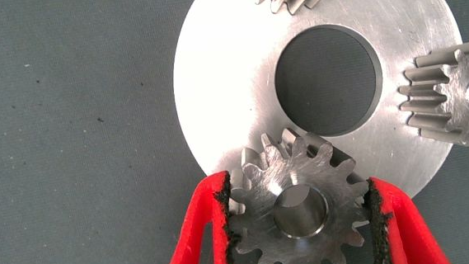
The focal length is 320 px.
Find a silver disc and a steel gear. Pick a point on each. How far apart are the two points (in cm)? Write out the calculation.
Silver disc: at (387, 4), depth ≈ 14.5 cm
Steel gear: at (303, 210), depth ≈ 9.6 cm
Difference in the image plane ≈ 8.9 cm
Depth difference = 14.5 − 9.6 = 4.9 cm
Total distance = √(difference in the image plane² + depth difference²) = √(8.9² + 4.9²) = 10.2 cm
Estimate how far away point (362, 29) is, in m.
0.14
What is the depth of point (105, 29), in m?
0.14
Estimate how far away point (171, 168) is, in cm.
14.0
